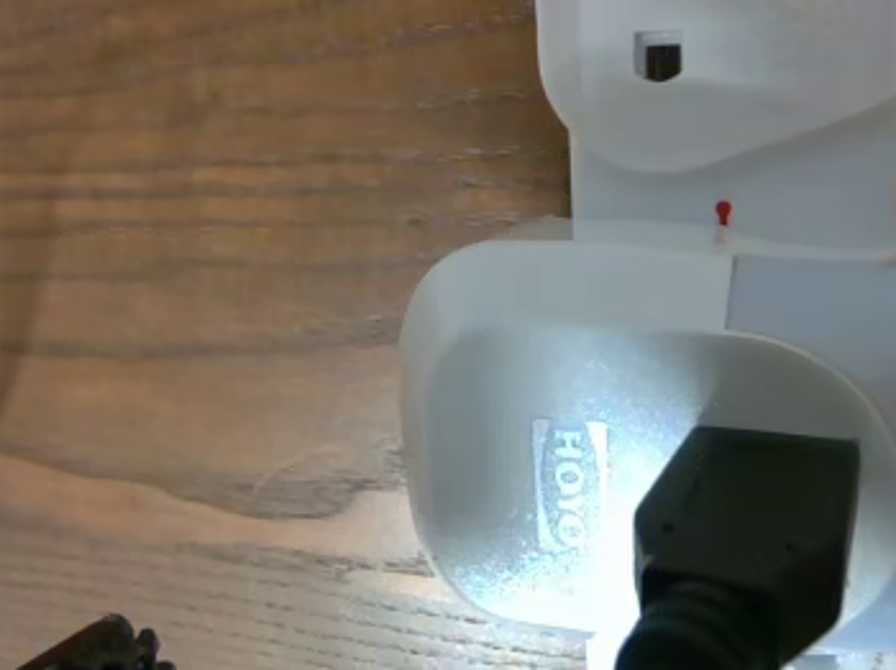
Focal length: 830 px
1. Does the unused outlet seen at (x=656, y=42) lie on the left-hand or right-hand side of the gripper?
Right.
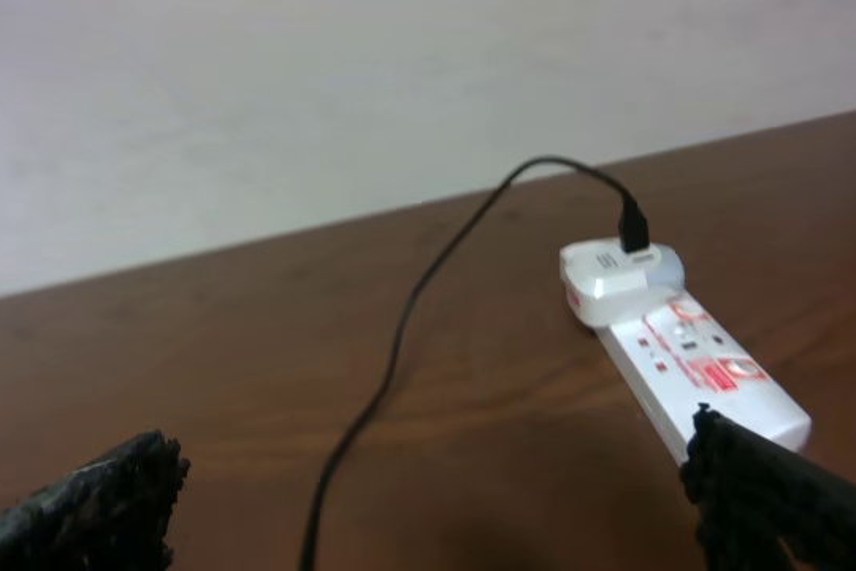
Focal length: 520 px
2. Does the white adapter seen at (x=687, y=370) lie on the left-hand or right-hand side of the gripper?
Right.
